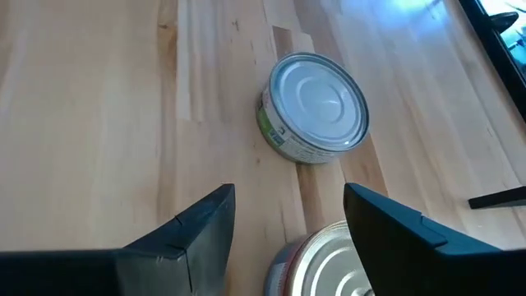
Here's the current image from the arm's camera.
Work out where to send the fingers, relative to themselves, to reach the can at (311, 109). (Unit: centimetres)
right 2.0 centimetres, up 1.4 centimetres, forward 9.4 centimetres
